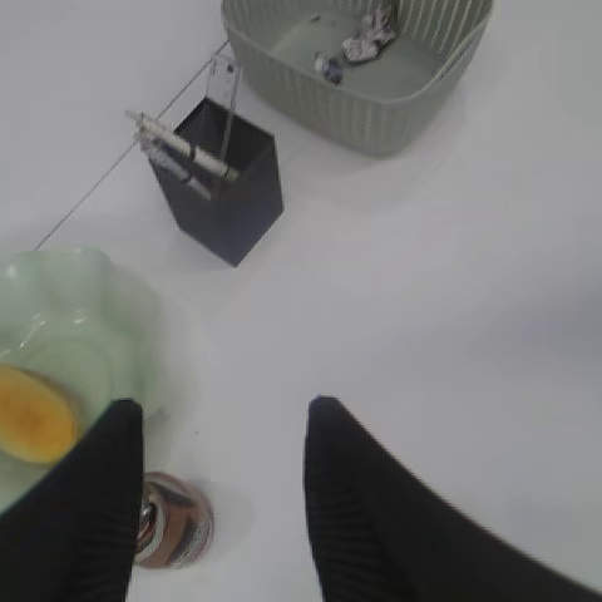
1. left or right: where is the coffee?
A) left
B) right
A
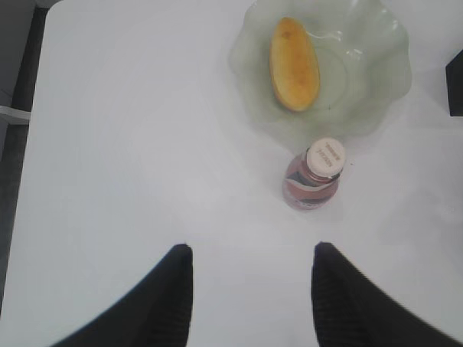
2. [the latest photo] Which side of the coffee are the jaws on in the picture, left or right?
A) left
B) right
A
